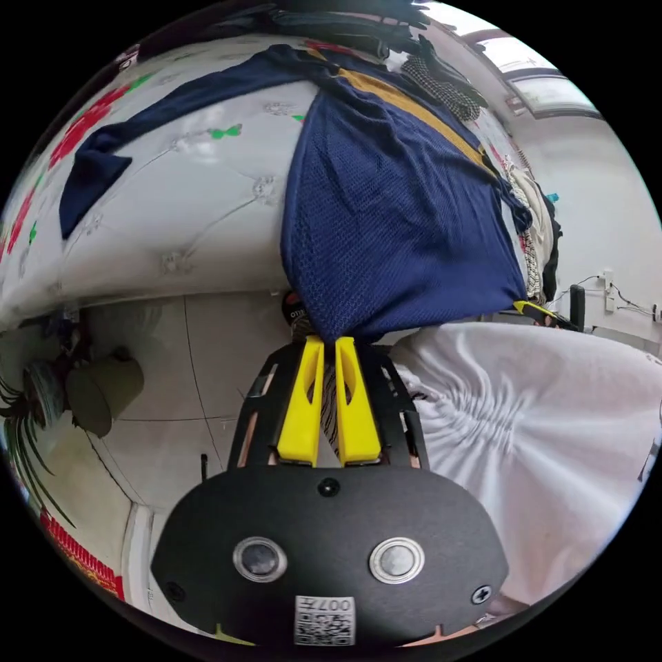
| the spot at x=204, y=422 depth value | 28.7 inches |
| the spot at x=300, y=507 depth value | 1.6 inches |
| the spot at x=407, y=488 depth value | 1.7 inches |
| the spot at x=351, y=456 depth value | 2.4 inches |
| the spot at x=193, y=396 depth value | 28.1 inches |
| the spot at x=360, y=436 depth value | 2.6 inches |
